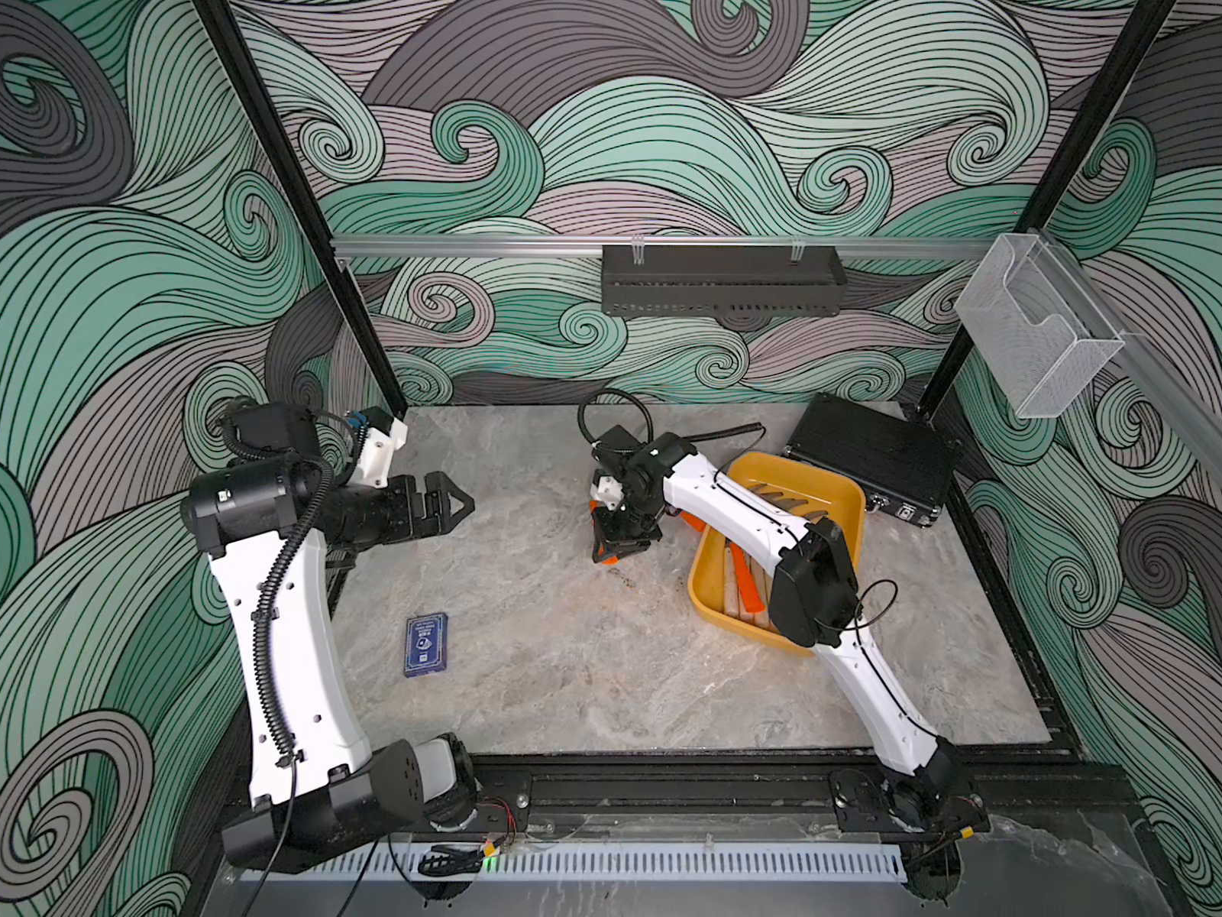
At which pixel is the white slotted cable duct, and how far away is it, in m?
(331, 866), 0.429 m
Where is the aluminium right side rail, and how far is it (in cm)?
(1220, 440), 62.7 cm
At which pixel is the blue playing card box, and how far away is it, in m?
(426, 636), 0.880 m
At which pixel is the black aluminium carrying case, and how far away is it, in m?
(887, 446), 1.102 m
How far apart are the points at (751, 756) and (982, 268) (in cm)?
86.6
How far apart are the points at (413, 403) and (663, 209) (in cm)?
72.0
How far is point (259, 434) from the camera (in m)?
0.477
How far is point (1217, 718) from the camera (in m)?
0.653
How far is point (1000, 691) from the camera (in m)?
0.849
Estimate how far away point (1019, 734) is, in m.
0.810
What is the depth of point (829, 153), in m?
0.872
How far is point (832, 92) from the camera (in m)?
0.811
